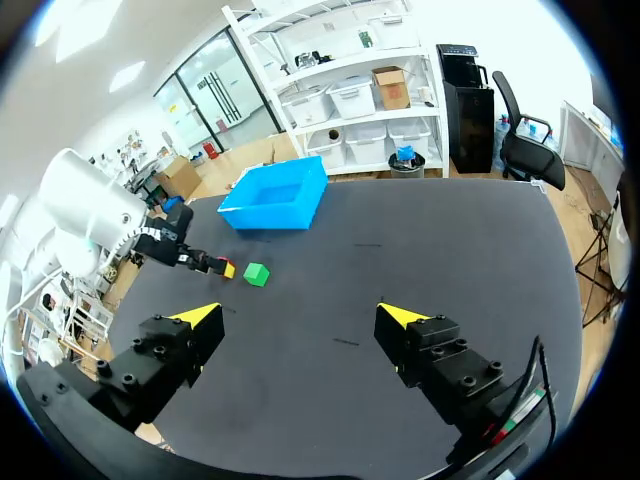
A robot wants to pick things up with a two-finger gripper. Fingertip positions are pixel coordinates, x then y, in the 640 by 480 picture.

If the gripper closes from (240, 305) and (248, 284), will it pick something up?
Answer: No

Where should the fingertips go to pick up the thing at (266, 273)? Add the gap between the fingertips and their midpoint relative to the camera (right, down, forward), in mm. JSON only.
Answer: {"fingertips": [[255, 292], [266, 264]], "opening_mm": 60, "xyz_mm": [-85, 79, 368]}

